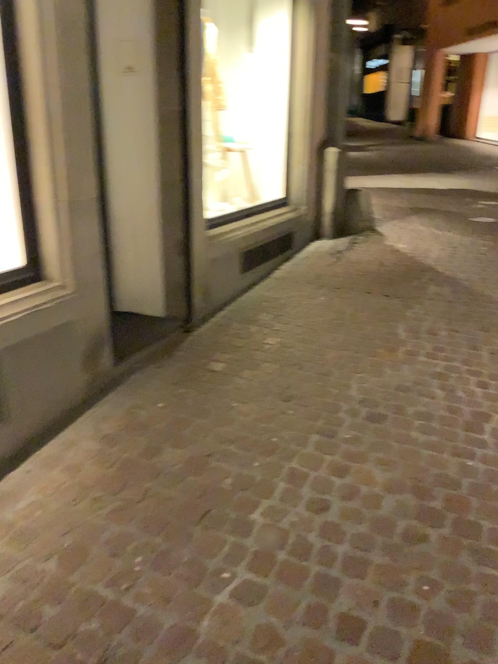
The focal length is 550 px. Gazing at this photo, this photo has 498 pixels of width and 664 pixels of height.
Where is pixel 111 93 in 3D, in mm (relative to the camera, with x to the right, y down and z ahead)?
(-774, -1312, 3125)

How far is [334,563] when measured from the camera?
1.69 m

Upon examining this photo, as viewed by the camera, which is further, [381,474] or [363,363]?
[363,363]

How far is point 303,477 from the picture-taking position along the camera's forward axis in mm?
2062

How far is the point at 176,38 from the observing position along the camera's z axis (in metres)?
2.91

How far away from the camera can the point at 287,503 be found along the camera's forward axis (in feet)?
6.34

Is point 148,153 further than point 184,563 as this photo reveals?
Yes

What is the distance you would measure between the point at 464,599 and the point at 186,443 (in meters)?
1.14

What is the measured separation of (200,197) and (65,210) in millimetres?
1132

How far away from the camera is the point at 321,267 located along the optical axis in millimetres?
4500

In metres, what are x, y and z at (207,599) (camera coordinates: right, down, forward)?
(-0.11, 0.78, 1.56)

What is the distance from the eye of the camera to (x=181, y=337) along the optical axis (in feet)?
10.4

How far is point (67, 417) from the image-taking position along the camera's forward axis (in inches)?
95.4

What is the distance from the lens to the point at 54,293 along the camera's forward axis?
2.30 m

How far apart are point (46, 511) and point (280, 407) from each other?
107 centimetres

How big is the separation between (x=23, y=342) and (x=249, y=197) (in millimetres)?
3140

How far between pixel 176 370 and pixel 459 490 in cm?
144

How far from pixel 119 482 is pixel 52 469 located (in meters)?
0.28

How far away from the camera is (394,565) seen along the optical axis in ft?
5.51

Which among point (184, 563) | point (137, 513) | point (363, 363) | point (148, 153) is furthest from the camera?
point (148, 153)

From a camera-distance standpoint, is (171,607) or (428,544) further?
(428,544)

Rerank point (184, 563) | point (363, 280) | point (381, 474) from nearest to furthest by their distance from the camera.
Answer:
point (184, 563) < point (381, 474) < point (363, 280)

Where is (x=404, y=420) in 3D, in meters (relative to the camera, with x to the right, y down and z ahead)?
(0.69, 0.42, 2.42)
